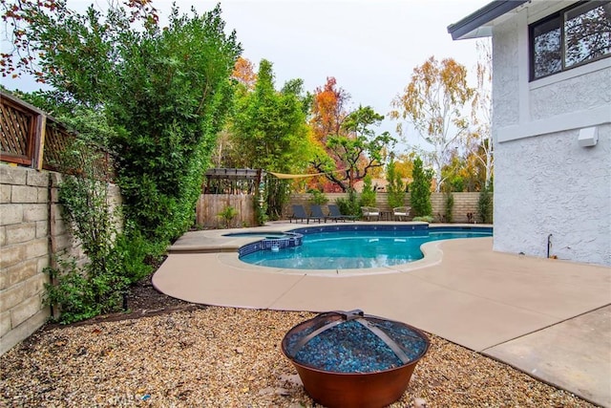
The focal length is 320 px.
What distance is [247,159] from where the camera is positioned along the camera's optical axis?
1691cm

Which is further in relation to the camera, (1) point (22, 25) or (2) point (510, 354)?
(1) point (22, 25)

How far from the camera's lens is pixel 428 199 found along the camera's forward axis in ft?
47.1

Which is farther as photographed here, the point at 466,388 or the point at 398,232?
the point at 398,232

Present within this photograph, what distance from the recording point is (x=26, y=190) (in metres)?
2.65

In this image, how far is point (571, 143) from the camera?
5.21 m

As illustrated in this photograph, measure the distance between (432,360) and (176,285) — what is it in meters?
3.28

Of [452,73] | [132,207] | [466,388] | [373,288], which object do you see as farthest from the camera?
[452,73]

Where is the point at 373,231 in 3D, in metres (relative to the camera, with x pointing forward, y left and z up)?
(12.24, -2.59, -1.05)

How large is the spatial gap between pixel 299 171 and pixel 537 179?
12.7 metres

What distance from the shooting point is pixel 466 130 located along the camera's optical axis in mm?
19812

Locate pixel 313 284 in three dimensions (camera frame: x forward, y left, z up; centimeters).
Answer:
(410, -10, -102)

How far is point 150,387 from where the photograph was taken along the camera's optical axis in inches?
76.0

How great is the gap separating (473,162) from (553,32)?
56.5 feet

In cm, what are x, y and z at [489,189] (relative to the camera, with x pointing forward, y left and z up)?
(1384, -789, 61)

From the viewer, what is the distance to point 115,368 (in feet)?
7.11

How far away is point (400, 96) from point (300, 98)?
6593 millimetres

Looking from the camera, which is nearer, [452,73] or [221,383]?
[221,383]

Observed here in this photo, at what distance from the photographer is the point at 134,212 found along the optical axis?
5262mm

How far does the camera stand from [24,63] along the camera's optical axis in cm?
557

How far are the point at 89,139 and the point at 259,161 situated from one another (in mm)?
12819

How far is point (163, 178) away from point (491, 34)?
6842mm

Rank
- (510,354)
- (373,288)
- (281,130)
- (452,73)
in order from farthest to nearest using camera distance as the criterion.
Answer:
(452,73)
(281,130)
(373,288)
(510,354)
